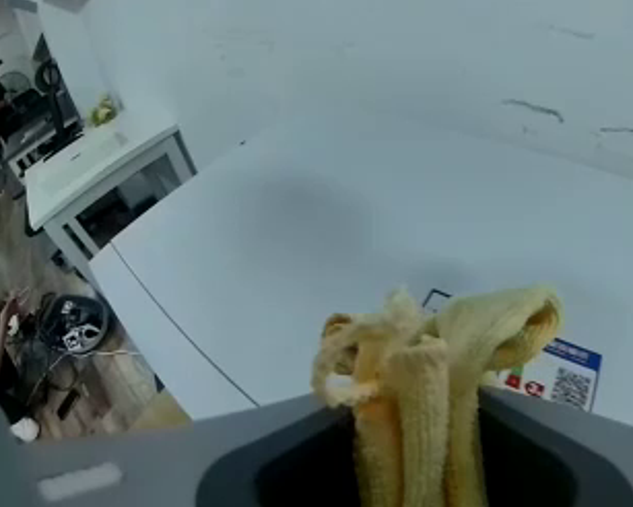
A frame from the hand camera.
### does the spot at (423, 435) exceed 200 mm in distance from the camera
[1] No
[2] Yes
1

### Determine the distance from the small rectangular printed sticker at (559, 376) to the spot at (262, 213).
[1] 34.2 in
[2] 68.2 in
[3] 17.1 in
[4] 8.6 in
4

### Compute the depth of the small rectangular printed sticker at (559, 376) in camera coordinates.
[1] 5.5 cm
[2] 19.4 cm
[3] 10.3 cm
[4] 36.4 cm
3

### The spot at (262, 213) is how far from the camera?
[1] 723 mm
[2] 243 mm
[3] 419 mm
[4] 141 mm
2

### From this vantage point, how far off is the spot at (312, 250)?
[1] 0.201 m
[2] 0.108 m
1

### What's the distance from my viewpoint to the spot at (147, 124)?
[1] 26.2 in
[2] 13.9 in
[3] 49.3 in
3

